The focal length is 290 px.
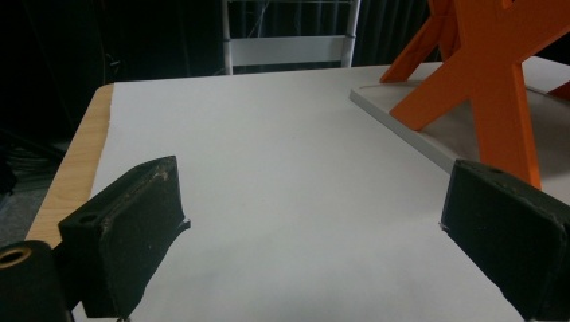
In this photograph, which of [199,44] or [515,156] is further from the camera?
[199,44]

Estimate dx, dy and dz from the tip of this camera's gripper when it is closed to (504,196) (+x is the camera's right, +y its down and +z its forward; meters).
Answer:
(0.045, 0.001, -0.042)

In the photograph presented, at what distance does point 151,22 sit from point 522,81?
1796mm

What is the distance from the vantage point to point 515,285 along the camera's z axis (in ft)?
0.23

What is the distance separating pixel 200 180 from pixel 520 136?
206 millimetres

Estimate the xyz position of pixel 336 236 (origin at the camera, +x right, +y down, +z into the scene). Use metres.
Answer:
(0.030, 0.044, 0.170)

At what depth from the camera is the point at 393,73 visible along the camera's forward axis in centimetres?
36.1

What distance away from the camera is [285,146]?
0.25 metres

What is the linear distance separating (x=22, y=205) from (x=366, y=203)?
1.45 metres

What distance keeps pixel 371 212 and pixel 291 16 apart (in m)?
2.31

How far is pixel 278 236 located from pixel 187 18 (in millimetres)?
1790

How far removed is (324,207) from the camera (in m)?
0.19

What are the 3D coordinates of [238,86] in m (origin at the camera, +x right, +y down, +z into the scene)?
(-0.058, -0.094, 0.364)

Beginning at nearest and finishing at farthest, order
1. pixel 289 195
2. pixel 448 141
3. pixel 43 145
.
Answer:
pixel 289 195 < pixel 448 141 < pixel 43 145

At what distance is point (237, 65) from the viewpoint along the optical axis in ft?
6.17

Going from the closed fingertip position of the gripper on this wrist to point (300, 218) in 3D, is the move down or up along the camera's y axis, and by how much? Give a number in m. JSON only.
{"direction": "down", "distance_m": 0.028}

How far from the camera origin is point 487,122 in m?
0.19

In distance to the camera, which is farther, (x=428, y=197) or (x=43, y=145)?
(x=43, y=145)

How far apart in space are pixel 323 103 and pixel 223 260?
0.22m

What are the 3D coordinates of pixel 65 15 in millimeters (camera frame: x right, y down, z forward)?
(-913, -607, 1201)

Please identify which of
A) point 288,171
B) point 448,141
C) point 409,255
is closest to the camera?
point 409,255

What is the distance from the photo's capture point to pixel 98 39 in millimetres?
1277

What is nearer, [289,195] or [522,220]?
[522,220]

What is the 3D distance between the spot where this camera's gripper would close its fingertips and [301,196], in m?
0.09

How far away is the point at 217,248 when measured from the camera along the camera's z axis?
160mm

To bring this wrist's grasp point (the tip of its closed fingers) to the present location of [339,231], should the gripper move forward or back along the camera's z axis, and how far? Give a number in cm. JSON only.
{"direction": "forward", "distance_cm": 6.0}

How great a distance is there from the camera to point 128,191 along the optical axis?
0.238 ft
